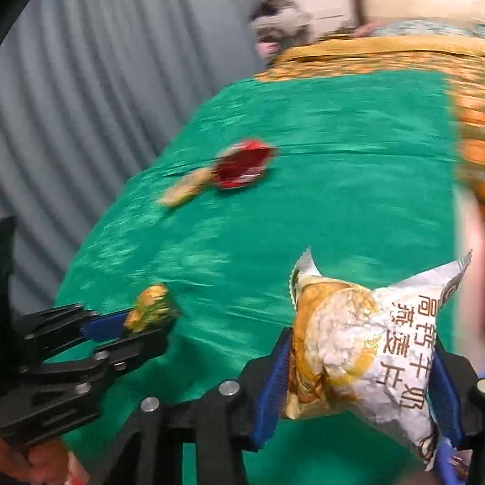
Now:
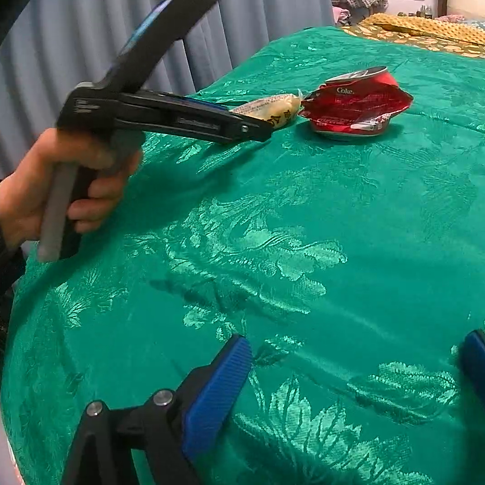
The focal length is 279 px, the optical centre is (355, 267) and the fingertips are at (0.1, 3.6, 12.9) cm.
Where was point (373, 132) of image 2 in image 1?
[255, 181]
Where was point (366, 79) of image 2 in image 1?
[240, 152]
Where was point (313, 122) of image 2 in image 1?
[219, 183]
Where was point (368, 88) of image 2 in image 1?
[243, 156]
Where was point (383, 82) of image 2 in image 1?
[251, 149]
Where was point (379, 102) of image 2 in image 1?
[253, 161]
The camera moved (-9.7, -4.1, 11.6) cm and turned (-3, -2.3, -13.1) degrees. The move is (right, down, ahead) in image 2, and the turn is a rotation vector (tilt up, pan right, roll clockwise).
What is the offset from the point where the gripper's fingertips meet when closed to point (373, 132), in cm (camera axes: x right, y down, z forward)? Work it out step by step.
In image 1: (255, 181)
Lens distortion: too large to triangulate
Estimated depth ≈ 20.5 cm
Right of the camera ≈ 1.4 cm
Down from the camera ≈ -10.9 cm
Offset = (right, down, depth) − fingertips = (1.4, -10.9, 20.5) − (0.1, 3.6, 12.9) = (1.3, -14.5, 7.6) cm
Would the fingertips close on that exact spot? no
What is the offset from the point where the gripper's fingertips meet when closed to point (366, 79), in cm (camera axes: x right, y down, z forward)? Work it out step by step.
In image 1: (240, 152)
Lens distortion: too large to triangulate
Estimated depth ≈ 17.4 cm
Right of the camera ≈ 0.8 cm
Down from the camera ≈ -14.1 cm
Offset = (right, down, depth) − fingertips = (0.8, -14.1, 17.4) − (0.1, 3.6, 12.9) = (0.7, -17.7, 4.5) cm
Would the fingertips close on that exact spot? no
